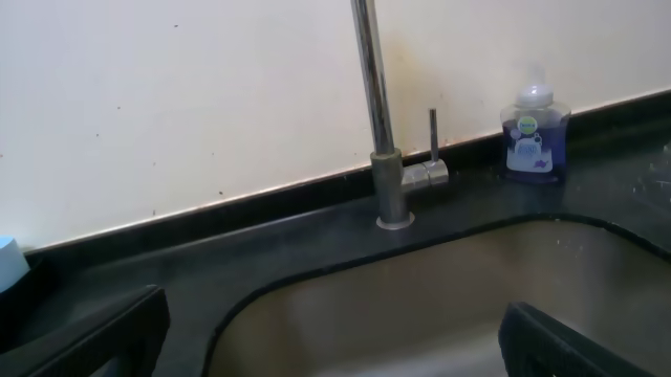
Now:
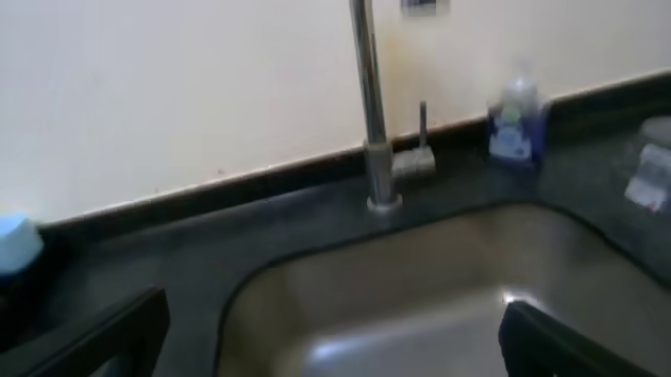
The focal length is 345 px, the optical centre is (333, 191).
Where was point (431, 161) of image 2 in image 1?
[444, 175]
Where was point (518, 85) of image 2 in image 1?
[533, 93]
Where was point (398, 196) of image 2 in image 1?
[411, 214]
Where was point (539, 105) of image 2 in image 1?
[557, 114]
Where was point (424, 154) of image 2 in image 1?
[436, 166]
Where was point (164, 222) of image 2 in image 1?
[160, 247]
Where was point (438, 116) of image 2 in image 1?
[450, 134]
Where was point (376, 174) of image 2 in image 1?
[385, 189]
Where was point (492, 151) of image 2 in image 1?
[509, 166]
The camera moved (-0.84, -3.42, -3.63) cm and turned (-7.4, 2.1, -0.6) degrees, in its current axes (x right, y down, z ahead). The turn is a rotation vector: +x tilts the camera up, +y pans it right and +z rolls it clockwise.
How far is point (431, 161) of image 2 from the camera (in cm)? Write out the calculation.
In image 1: (444, 175)
Lens distortion: small
Without the rotation = (444, 175) rotated by (7.4, -2.1, 0.6) degrees = (432, 131)
Parallax in y = 131 - 161 = -30 px
Pixels from centre = 131 - 191 = -60 px
Depth = (focal length × move down - pixels from centre × move ahead) / parallax = (345 × (-3.42) - (-60) × (-3.63)) / (-30) = (-1179.9 - 217.8) / (-30) = -1397.7 / (-30) = 46.6 cm
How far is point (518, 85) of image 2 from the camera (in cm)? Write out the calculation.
In image 1: (533, 93)
Lens distortion: small
Without the rotation = (533, 93) rotated by (7.4, -2.1, 0.6) degrees = (526, 48)
Parallax in y = 48 - 85 = -37 px
Pixels from centre = 48 - 191 = -143 px
Depth = (focal length × move down - pixels from centre × move ahead) / parallax = (345 × (-3.42) - (-143) × (-3.63)) / (-37) = (-1179.9 - 519.09) / (-37) = -1698.99 / (-37) = 45.9 cm
